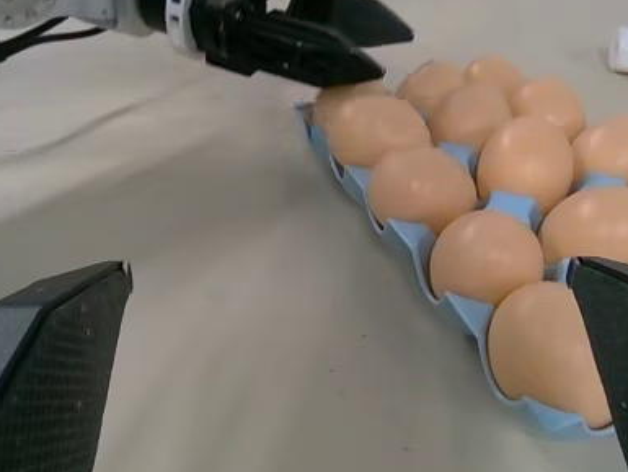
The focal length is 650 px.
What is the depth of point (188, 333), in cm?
25.4
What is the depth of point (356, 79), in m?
0.324
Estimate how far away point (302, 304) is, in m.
0.271
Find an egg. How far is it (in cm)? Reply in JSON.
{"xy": [542, 360], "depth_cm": 20.0}
